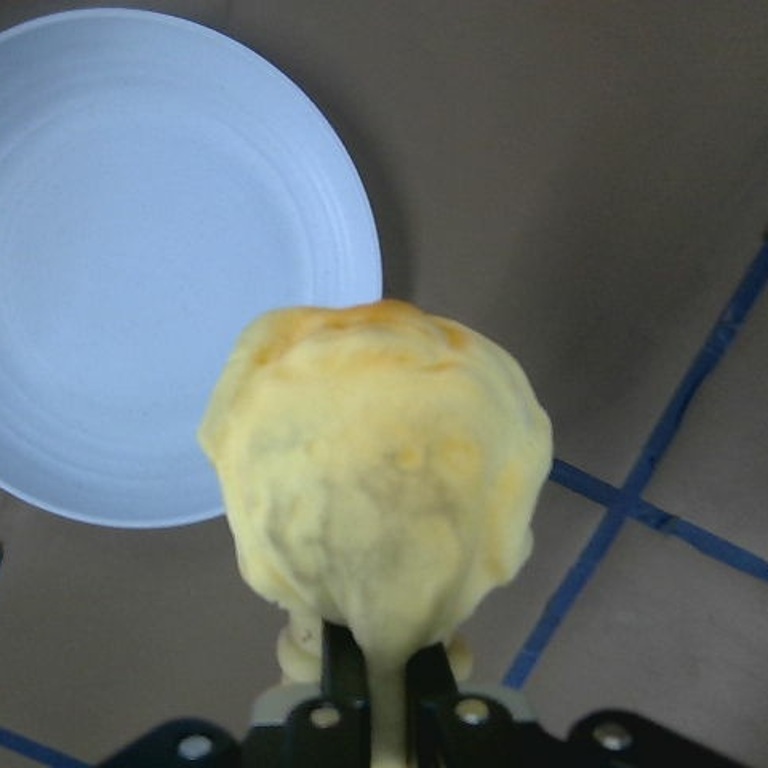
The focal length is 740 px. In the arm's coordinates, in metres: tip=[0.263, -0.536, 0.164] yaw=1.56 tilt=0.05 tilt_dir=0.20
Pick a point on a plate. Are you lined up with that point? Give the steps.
Plate: pixel (111, 188)
Going straight down, the gripper lands at: (376, 651)
Offset right in the picture ≈ -0.094 m
Offset up in the picture ≈ 0.116 m
Picture right, in the arm's axes = (cos(yaw), sin(yaw)) = (cos(1.56), sin(1.56)) = (0.011, 1.000)
Picture up, in the arm's axes = (-sin(yaw), cos(yaw)) = (-1.000, 0.011)
Move = offset right × picture right + offset up × picture up = -0.094 × (0.011, 1.000) + 0.116 × (-1.000, 0.011) = (-0.117, -0.093) m
Goal = tip + move = (0.263, -0.536) + (-0.117, -0.093) = (0.146, -0.629) m
Length of the move = √((-0.117)² + (-0.093)²) = 0.149 m
Lined up (within 0.02 m)? 0.149 ≥ 0.02, so no
